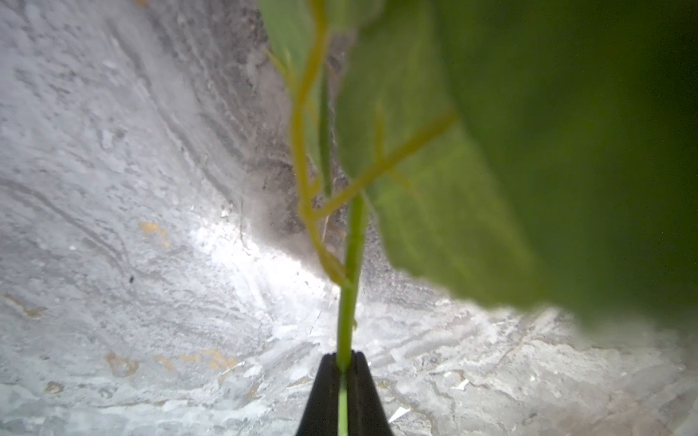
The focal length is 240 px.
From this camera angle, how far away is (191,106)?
0.255 ft

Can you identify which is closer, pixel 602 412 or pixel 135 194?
pixel 135 194

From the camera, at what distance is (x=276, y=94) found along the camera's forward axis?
0.080m

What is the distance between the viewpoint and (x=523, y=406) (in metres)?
0.201

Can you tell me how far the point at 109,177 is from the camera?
0.271ft

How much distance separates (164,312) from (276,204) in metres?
0.070

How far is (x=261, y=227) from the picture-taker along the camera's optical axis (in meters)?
0.099

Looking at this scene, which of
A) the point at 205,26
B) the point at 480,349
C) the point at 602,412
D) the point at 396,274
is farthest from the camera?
the point at 602,412

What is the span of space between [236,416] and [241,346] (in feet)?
0.188

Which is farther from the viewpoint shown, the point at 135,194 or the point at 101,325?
the point at 101,325

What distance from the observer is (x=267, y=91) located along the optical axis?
0.079 m

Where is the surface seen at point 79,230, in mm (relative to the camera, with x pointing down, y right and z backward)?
(3, -96, -88)

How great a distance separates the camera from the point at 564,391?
20.1 centimetres

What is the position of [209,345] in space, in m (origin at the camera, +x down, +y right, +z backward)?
(0.057, -0.066, -0.121)

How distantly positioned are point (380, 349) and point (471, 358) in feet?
0.218

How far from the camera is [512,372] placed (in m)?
0.175

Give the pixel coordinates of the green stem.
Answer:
(349, 264)

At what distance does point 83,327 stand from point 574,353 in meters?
0.294
